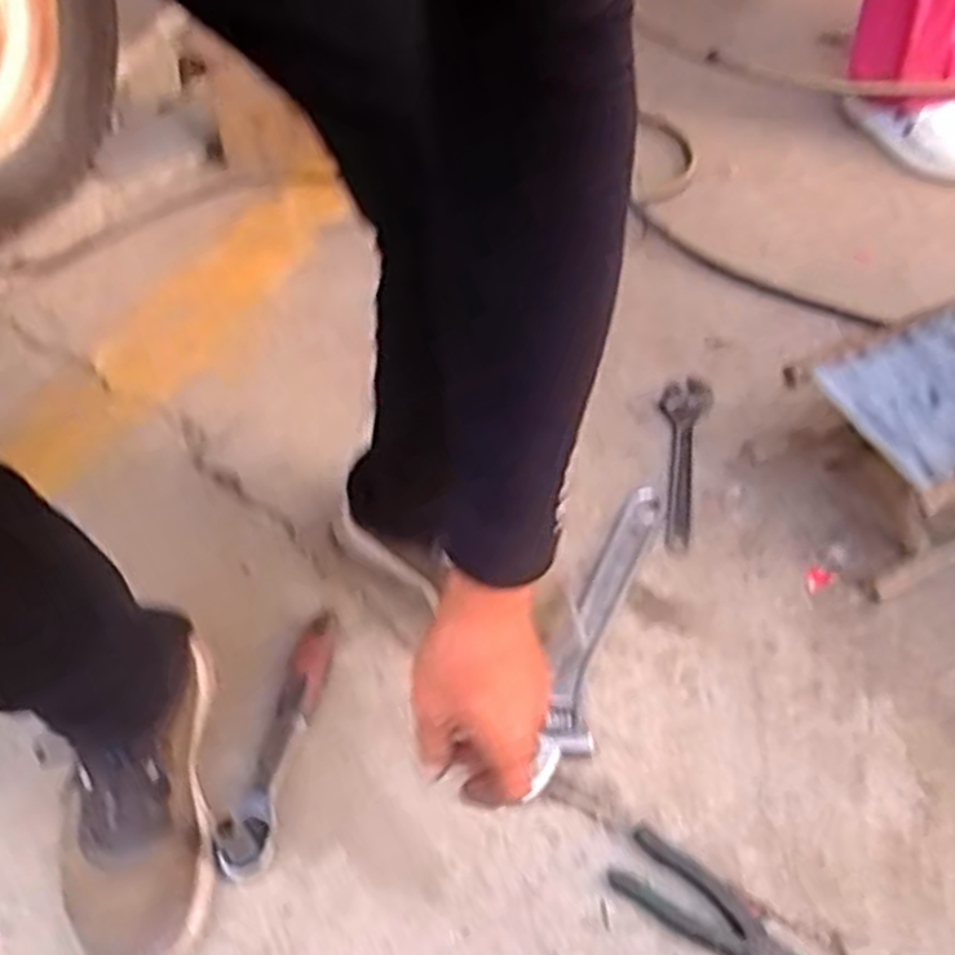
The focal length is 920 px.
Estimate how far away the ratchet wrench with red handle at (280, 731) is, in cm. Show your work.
Edge pixels: (322, 611), (229, 881)
Real size ≈ 23.8 cm
Size in the image = √((322 - 229)² + (881 - 611)²) = 286 px
Depth = focal length × real size / size in the image = 920 × 23.8 / 286 = 76.6 cm
